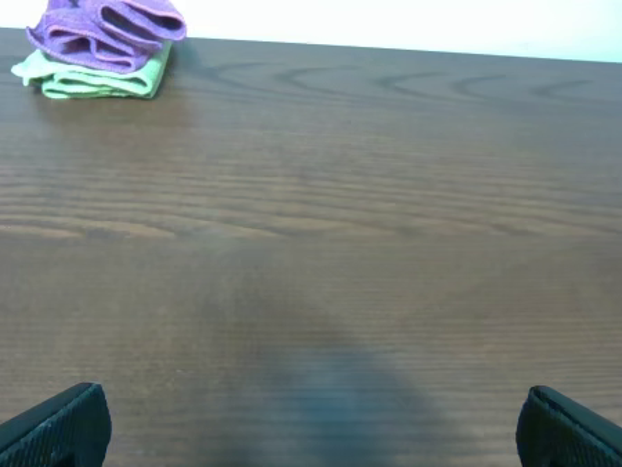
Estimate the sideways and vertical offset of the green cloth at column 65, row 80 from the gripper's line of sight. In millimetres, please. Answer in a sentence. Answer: In the plane normal to the approach direction, the tool must move to align with the green cloth at column 65, row 80 by 227 millimeters left and 31 millimeters up.
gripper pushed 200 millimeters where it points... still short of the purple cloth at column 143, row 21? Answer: yes
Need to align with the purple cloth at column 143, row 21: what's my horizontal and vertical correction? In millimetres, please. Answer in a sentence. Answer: Pointing the fingers straight at the purple cloth at column 143, row 21 calls for a shift of 152 millimeters left and 80 millimeters up.
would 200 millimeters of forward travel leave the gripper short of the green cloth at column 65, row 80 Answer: yes
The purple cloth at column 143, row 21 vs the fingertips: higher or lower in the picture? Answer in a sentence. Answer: The purple cloth at column 143, row 21 is higher in the picture.
